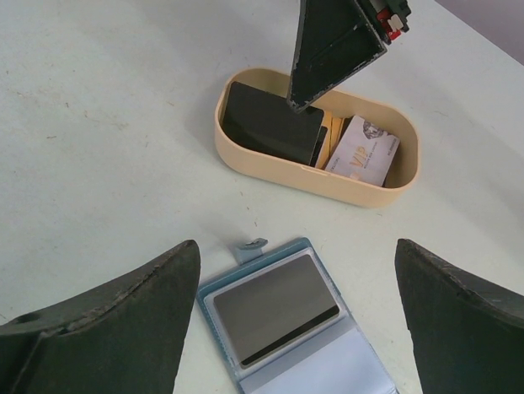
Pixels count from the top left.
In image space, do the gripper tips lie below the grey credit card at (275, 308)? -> No.
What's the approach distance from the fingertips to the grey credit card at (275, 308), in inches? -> 1.3 in.
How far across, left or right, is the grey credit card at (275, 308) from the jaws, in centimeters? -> 1.8 cm left.
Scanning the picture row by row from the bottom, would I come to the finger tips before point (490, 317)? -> No.
